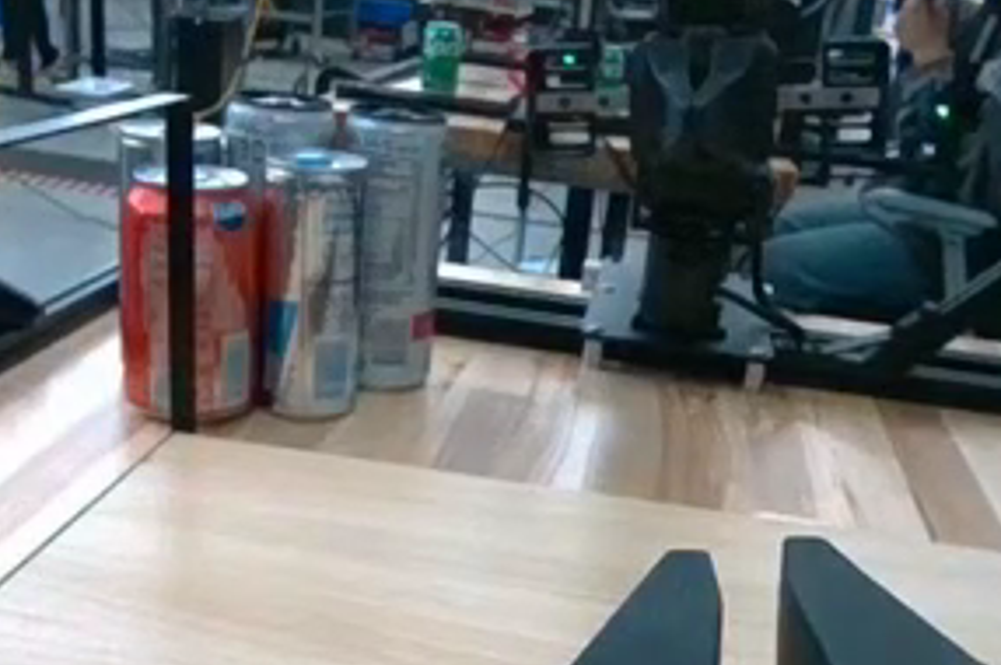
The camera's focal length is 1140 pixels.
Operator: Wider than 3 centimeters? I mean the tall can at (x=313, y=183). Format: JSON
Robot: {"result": true}
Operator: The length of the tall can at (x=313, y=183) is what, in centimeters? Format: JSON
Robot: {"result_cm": 13.9}
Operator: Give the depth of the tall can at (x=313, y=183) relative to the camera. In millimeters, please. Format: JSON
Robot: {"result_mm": 563}
